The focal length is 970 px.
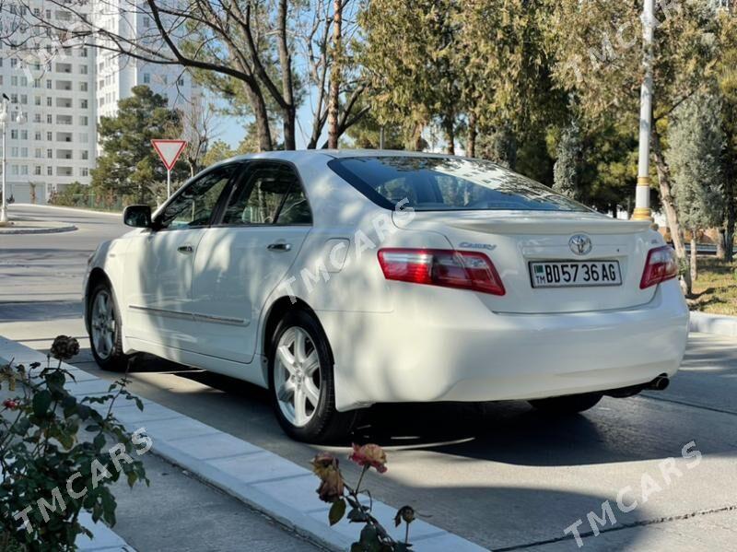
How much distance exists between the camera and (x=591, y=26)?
1432 centimetres

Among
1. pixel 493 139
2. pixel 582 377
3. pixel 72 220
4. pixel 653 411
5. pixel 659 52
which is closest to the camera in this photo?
pixel 582 377

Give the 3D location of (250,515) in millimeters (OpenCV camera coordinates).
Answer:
(-481, 973, 3930)

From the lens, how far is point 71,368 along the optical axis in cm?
656

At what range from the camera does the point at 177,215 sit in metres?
6.80

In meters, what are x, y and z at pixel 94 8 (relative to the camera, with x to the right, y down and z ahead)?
(-5.76, -5.62, 20.33)

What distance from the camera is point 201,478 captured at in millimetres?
4398

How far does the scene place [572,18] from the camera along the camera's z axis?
46.5 feet

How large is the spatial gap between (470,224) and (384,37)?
1336 centimetres

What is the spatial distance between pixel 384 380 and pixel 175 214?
2.76 metres

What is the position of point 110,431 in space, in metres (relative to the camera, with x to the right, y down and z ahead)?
(-0.85, 0.51, 3.18)

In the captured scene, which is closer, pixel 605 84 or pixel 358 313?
pixel 358 313

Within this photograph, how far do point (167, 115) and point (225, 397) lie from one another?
73139 mm

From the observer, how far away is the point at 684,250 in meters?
15.7

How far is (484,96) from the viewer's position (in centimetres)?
1755

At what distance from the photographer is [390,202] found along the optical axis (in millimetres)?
5047

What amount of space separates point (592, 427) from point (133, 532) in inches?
123

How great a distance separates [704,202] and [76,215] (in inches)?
2023

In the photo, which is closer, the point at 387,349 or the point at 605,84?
the point at 387,349

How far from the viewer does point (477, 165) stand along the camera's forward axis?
20.0 feet

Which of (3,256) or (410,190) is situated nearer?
(410,190)

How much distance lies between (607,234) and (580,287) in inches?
14.2

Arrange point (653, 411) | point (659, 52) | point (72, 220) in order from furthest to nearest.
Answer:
point (72, 220) → point (659, 52) → point (653, 411)
